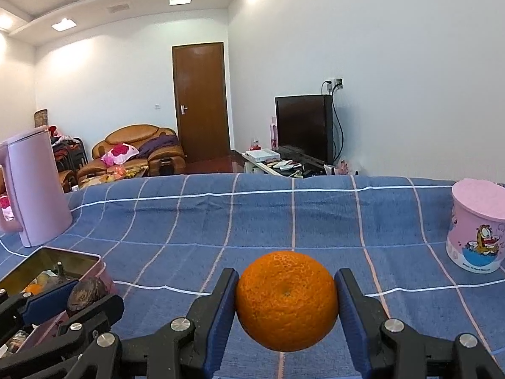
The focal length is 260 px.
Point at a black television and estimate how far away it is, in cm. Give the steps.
Position in the image: (303, 117)
Edges: (303, 95), (305, 156)
Apparent size = sqrt((305 - 303)^2 + (156 - 95)^2) = 61 px
True size: about 42.6 cm
Distance from the camera = focal length * true size / apparent size = 260 * 42.6 / 61 = 181.6 cm
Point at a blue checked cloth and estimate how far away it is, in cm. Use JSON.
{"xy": [165, 235], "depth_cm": 34.8}
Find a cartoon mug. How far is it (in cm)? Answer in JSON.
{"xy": [487, 214], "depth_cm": 20.7}
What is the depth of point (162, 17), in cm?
308.2
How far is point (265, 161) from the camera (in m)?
2.087
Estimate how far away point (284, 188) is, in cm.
36.6
